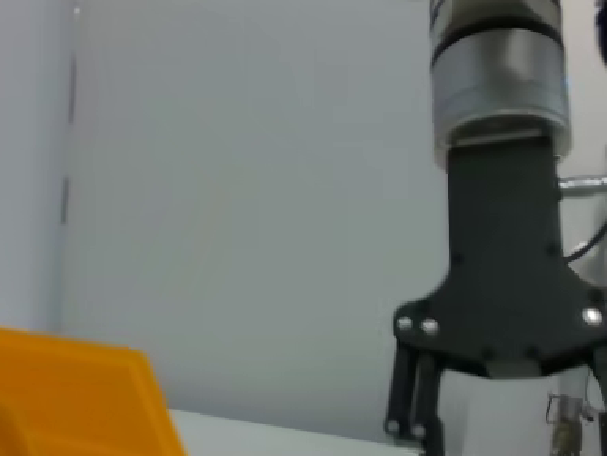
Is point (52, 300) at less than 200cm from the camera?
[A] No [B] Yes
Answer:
[B]
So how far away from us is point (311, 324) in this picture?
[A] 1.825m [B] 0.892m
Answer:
[B]
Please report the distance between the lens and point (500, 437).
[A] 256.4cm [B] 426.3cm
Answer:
[A]
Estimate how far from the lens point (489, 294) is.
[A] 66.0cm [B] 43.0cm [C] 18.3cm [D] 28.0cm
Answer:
[B]
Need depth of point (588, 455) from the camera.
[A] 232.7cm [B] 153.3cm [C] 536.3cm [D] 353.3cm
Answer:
[A]
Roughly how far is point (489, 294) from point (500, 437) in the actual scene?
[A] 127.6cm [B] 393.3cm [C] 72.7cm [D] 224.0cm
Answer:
[D]
